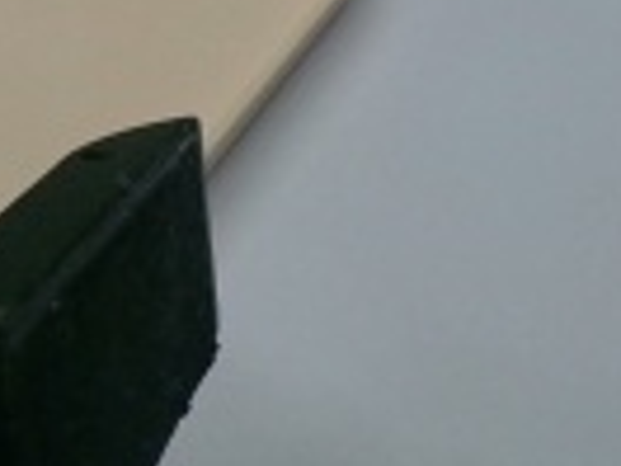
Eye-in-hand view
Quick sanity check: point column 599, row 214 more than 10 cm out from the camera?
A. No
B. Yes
B

